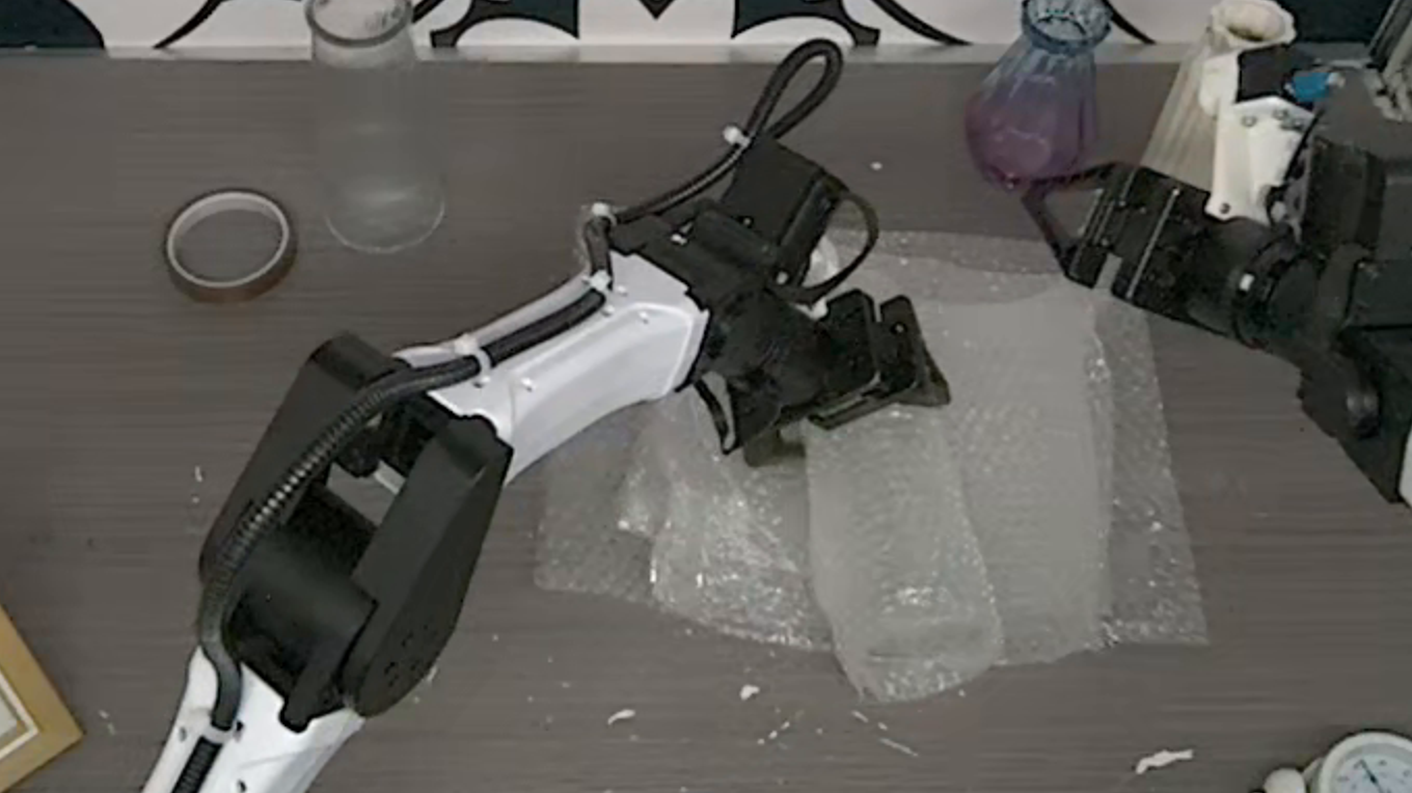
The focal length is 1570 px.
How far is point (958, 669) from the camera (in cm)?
91.2
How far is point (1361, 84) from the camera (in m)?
1.241
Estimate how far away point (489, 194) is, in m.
1.139
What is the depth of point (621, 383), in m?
0.706
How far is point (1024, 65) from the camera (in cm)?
108.1
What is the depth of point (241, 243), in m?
1.112
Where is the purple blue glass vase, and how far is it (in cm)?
(1043, 94), 107.3 cm
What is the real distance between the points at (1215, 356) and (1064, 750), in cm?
25.4
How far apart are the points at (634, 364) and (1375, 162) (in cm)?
33.1
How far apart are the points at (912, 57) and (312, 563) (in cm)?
81.2
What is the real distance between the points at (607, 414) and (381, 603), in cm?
16.7
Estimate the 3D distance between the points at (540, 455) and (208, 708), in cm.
16.6
